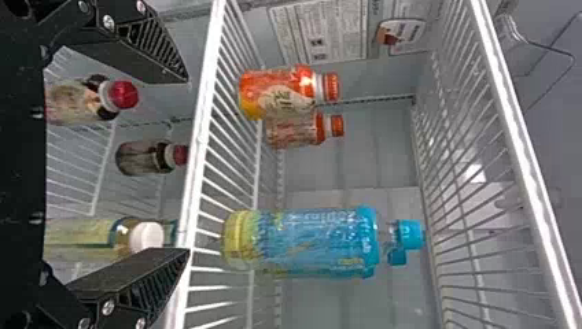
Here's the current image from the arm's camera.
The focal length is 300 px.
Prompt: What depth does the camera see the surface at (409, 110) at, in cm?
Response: 62.7

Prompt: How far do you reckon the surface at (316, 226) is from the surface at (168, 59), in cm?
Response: 21.0

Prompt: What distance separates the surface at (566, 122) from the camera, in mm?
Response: 459

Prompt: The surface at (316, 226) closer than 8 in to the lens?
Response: no

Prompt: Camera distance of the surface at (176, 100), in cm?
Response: 64.8

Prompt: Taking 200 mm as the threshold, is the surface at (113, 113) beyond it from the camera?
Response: yes

